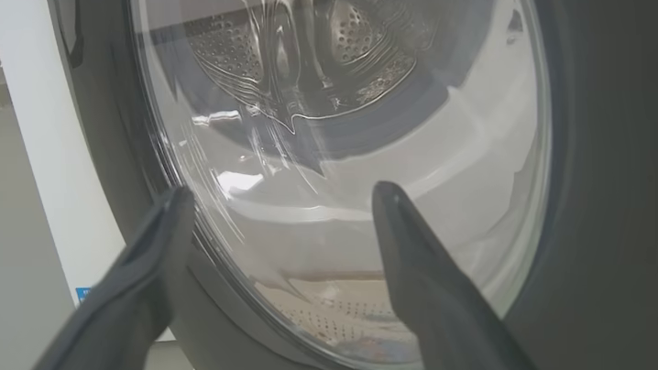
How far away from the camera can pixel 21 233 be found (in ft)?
2.482

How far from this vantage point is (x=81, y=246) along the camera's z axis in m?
0.501

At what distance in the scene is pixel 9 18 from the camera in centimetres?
34.3

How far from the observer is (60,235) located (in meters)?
0.488

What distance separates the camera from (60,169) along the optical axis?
0.436 metres
